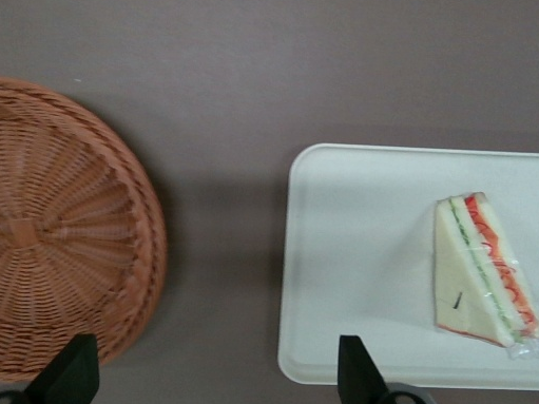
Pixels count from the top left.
Measured horizontally, which side edge of the photo is a longer distance from the reddish-brown wicker basket at (18, 226): left or right?
A. left B. right
B
The sandwich would fall on which page of a book spread, left or right, if the image is printed mirrored?
A. left B. right
A
Mirror this picture across its vertical midline: is the sandwich now right or left of centre?
A. right B. left
B
